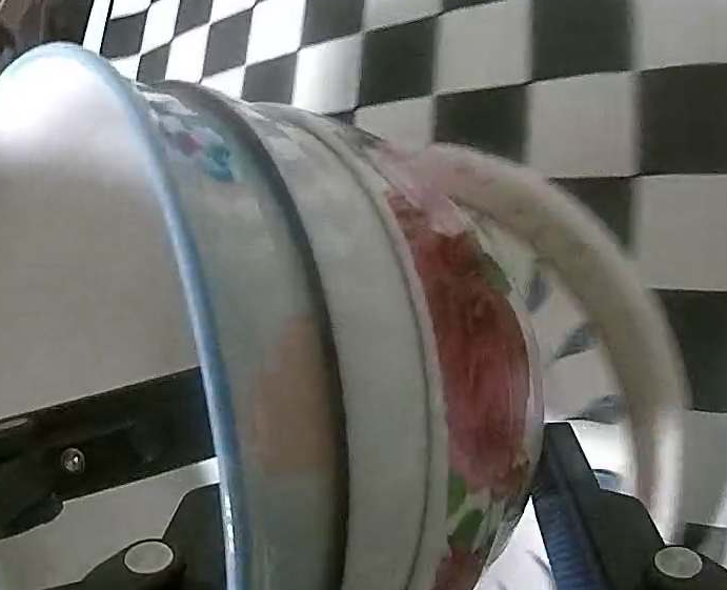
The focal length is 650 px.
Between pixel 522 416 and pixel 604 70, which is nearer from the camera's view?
pixel 522 416

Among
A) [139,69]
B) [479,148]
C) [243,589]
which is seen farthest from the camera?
[139,69]

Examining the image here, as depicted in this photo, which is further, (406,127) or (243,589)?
(406,127)

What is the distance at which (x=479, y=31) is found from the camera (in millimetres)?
239

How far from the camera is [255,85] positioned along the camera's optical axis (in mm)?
326

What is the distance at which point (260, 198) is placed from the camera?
77 mm

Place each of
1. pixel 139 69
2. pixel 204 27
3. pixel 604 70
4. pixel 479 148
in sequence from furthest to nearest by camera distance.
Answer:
pixel 139 69 > pixel 204 27 > pixel 479 148 > pixel 604 70

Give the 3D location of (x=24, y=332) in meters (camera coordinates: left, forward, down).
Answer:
(0.081, 0.141, 0.010)

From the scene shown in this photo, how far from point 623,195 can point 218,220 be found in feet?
0.55

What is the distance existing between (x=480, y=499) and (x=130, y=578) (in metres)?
0.05

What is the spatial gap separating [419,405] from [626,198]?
0.486ft

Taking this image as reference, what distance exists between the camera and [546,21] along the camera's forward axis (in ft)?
0.72

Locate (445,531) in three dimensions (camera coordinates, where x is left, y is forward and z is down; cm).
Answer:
(-1.1, 8.9, 3.4)

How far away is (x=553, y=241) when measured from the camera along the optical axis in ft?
0.56

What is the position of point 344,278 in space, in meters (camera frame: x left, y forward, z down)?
(0.002, 0.080, -0.002)

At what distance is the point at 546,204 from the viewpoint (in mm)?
175

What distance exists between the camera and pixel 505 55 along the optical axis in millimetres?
231

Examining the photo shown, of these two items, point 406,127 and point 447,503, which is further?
point 406,127

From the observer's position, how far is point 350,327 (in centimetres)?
7.8

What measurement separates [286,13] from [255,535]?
30.3 centimetres

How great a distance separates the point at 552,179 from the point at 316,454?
0.562ft

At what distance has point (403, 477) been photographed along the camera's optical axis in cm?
8.1

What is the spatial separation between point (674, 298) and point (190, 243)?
0.554 ft
